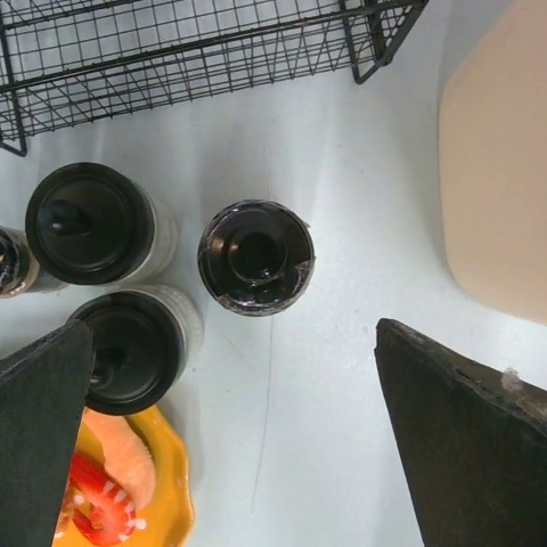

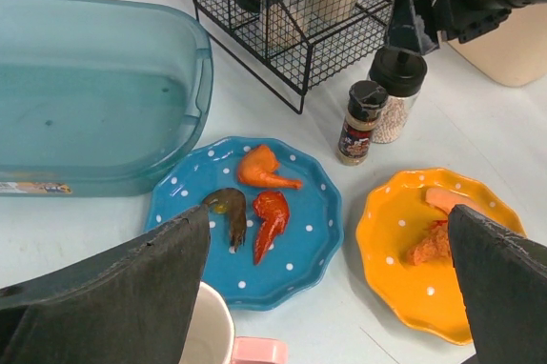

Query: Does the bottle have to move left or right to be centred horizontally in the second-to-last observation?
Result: Right
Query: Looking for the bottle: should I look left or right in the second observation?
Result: Right
